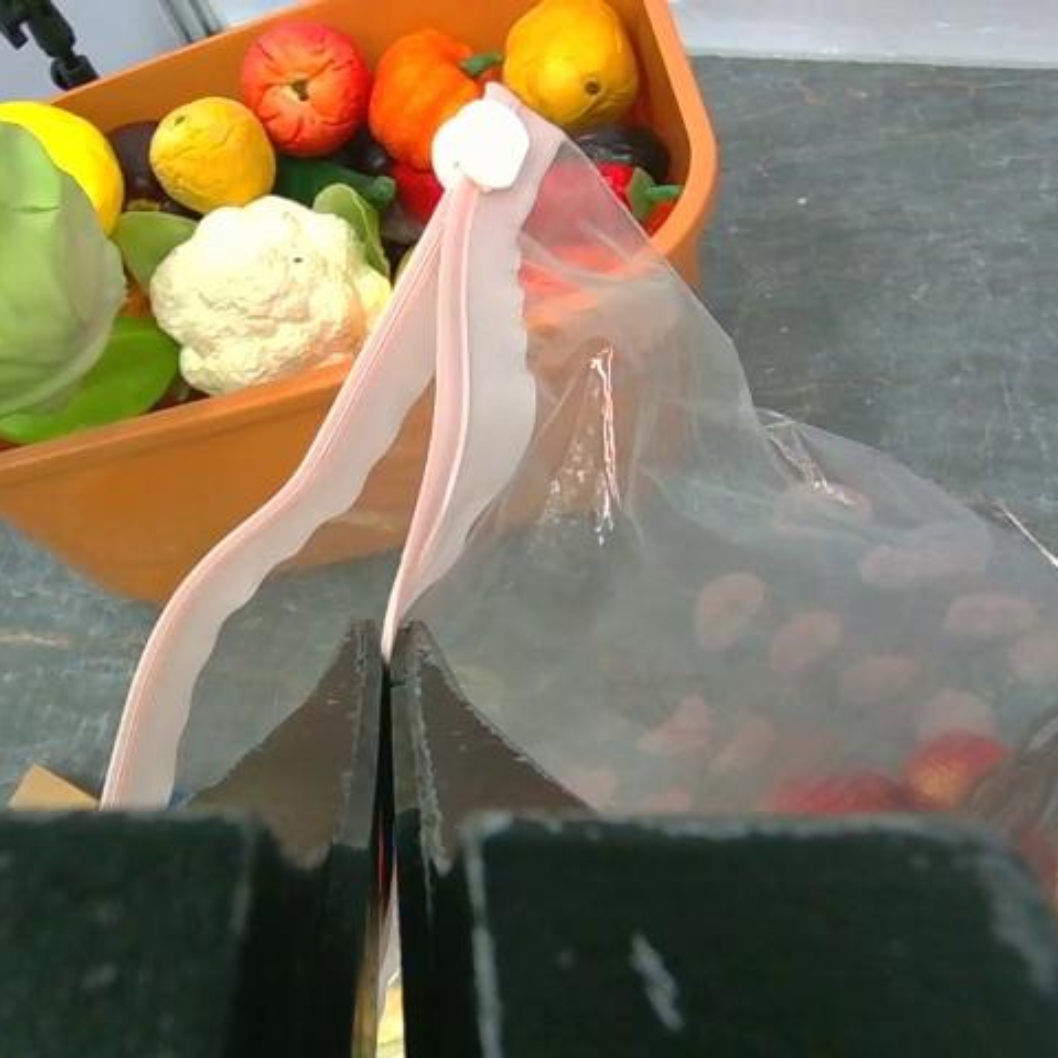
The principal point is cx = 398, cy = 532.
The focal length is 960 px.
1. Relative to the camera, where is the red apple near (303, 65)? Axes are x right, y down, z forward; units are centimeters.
(-4.7, -23.2, 47.1)
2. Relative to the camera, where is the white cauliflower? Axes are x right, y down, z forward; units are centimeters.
(-6.0, -10.9, 44.1)
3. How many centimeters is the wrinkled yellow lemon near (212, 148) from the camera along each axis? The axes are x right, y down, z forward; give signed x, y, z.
(-9.1, -18.8, 46.4)
